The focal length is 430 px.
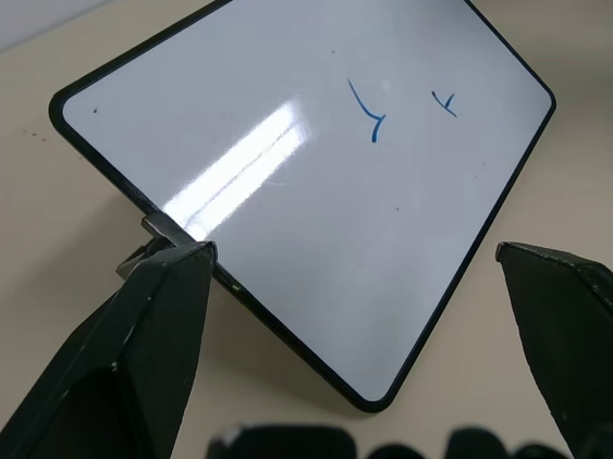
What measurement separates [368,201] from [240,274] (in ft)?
0.264

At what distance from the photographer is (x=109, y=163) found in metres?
0.182

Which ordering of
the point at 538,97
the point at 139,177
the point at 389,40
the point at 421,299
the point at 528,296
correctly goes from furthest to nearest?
the point at 538,97, the point at 389,40, the point at 421,299, the point at 139,177, the point at 528,296

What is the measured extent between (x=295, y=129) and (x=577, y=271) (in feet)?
0.556

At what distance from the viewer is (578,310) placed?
0.237ft

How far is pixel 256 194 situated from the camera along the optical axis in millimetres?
205

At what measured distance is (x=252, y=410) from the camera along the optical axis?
0.211m

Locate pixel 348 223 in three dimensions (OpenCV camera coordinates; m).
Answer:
(0.022, -0.003, 0.221)

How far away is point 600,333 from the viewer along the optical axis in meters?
0.067

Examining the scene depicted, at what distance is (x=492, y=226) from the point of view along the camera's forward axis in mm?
262

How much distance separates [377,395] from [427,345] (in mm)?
40

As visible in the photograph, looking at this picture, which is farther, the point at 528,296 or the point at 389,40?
the point at 389,40

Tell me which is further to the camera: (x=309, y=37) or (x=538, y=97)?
(x=538, y=97)

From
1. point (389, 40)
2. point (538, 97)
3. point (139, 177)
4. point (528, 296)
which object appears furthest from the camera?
point (538, 97)

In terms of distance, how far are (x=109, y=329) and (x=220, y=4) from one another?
8.27 inches

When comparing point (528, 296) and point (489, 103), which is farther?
point (489, 103)

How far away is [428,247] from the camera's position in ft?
0.772

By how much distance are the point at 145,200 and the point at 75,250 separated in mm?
140

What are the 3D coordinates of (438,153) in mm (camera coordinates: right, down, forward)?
(80, -46, 258)

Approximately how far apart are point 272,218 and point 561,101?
27.1cm

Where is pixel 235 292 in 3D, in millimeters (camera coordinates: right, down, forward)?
(-31, 27, 189)

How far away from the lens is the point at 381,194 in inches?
9.19

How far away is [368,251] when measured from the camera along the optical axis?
0.220m
